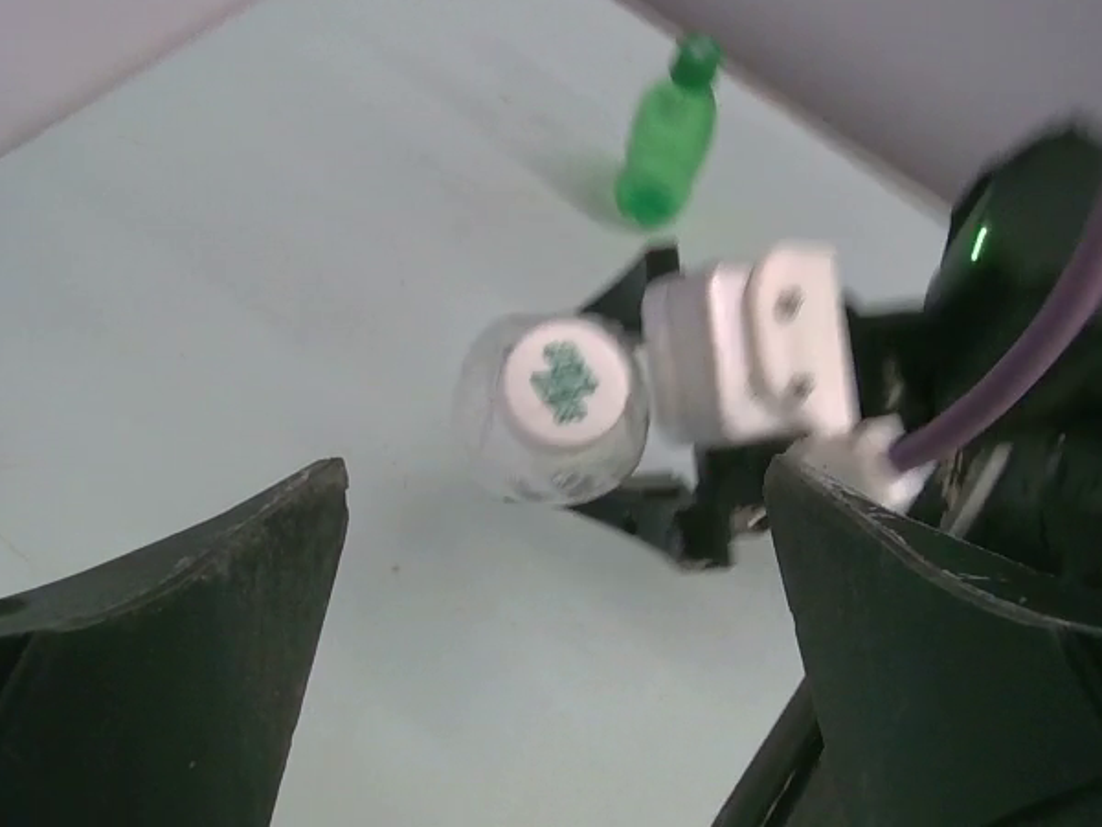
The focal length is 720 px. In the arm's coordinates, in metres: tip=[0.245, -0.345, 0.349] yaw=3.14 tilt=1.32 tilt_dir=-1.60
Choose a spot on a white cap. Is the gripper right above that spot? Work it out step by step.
White cap: pixel (568, 375)
Where the gripper would land: (511, 643)
Gap right in the picture ~ 0.004 m
Gap up in the picture ~ 0.026 m
Picture right, in the arm's axes = (cos(yaw), sin(yaw)) = (cos(3.14), sin(3.14)) = (-1.000, 0.002)
Picture up, in the arm's axes = (-sin(yaw), cos(yaw)) = (-0.002, -1.000)
Move = gap right * picture right + gap up * picture up = 0.004 * (-1.000, 0.002) + 0.026 * (-0.002, -1.000) = (-0.004, -0.026) m
Goal = tip + move = (0.245, -0.345) + (-0.004, -0.026) = (0.241, -0.371) m
Length of the move = sqrt((-0.004)**2 + (-0.026)**2) = 0.026 m
Lined up (within 0.02 m)? 0.026 >= 0.02, so no
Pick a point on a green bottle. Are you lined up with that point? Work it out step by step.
Green bottle: pixel (671, 138)
Where the gripper would land: (511, 643)
Gap right in the picture ~ 0.101 m
Gap up in the picture ~ 0.329 m
Picture right, in the arm's axes = (cos(yaw), sin(yaw)) = (cos(3.14), sin(3.14)) = (-1.000, 0.002)
Picture up, in the arm's axes = (-sin(yaw), cos(yaw)) = (-0.002, -1.000)
Move = gap right * picture right + gap up * picture up = 0.101 * (-1.000, 0.002) + 0.329 * (-0.002, -1.000) = (-0.102, -0.329) m
Goal = tip + move = (0.245, -0.345) + (-0.102, -0.329) = (0.143, -0.674) m
Length of the move = sqrt((-0.102)**2 + (-0.329)**2) = 0.344 m
Lined up (within 0.02 m)? 0.344 >= 0.02, so no
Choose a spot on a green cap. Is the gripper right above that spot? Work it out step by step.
Green cap: pixel (698, 54)
Where the gripper would land: (511, 643)
Gap right in the picture ~ 0.104 m
Gap up in the picture ~ 0.335 m
Picture right, in the arm's axes = (cos(yaw), sin(yaw)) = (cos(3.14), sin(3.14)) = (-1.000, 0.002)
Picture up, in the arm's axes = (-sin(yaw), cos(yaw)) = (-0.002, -1.000)
Move = gap right * picture right + gap up * picture up = 0.104 * (-1.000, 0.002) + 0.335 * (-0.002, -1.000) = (-0.105, -0.335) m
Goal = tip + move = (0.245, -0.345) + (-0.105, -0.335) = (0.140, -0.680) m
Length of the move = sqrt((-0.105)**2 + (-0.335)**2) = 0.351 m
Lined up (within 0.02 m)? 0.351 >= 0.02, so no
